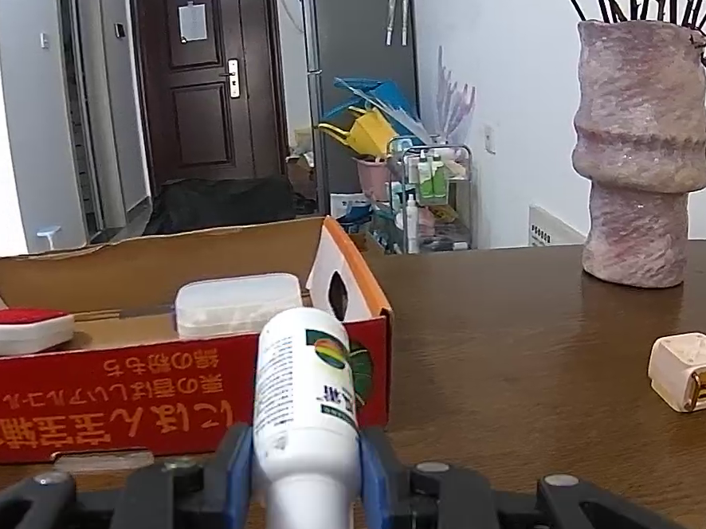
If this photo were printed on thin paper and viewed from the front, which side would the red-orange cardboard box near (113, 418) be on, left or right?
left
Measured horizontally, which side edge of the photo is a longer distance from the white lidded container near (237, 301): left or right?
right
